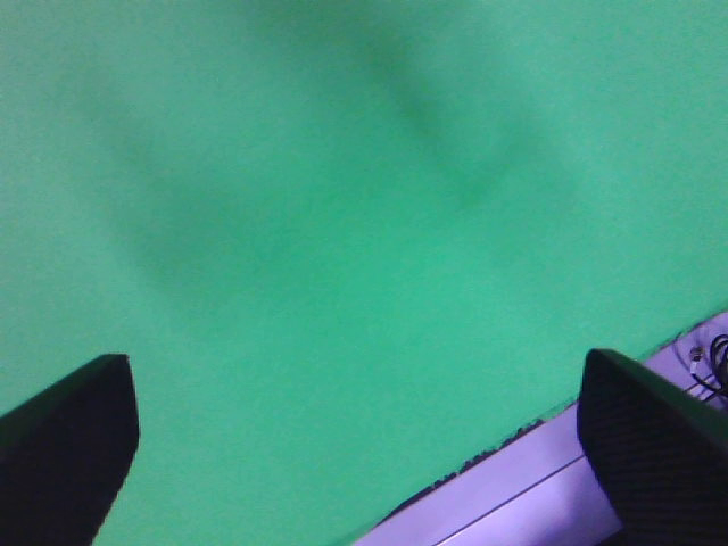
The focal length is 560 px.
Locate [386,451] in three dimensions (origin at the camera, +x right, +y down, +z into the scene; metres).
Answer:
(0.010, 0.081, 0.226)

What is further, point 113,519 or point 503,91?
point 113,519

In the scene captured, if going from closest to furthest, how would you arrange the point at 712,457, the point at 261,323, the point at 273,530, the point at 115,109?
the point at 712,457, the point at 115,109, the point at 261,323, the point at 273,530

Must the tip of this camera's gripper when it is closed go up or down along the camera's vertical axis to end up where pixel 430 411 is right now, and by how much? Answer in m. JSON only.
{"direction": "down", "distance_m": 0.033}

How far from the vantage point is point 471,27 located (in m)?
0.193

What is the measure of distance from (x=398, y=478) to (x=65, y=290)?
0.146m

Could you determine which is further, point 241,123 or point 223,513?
point 223,513

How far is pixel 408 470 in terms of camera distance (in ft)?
0.751

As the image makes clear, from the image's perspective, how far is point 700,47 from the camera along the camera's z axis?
202 millimetres

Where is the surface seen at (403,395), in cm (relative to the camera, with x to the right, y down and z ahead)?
(1.6, 5.8, 22.1)

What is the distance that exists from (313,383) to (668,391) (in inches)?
5.53

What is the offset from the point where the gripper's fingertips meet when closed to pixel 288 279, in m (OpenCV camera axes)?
(-0.027, -0.020, 0.085)

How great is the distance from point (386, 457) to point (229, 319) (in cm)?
8.5

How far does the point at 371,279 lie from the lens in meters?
0.209

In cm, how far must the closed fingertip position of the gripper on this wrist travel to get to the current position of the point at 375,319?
9.2

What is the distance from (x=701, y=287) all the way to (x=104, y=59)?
0.234 meters

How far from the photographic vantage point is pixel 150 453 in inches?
8.47

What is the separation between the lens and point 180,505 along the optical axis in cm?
22.2

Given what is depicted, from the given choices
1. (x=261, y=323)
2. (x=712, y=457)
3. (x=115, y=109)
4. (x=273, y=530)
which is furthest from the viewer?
(x=273, y=530)

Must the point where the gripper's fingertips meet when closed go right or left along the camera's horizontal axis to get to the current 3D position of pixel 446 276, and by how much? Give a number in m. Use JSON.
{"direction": "right", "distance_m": 0.032}

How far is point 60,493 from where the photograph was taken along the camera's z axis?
0.303ft

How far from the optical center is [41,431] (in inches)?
3.42

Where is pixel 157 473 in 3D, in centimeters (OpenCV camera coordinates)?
(-7.8, 8.7, 21.8)

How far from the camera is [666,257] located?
0.721ft

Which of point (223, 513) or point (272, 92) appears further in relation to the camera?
point (223, 513)

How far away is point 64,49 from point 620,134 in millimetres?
192

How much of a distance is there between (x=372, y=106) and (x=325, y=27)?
30 millimetres
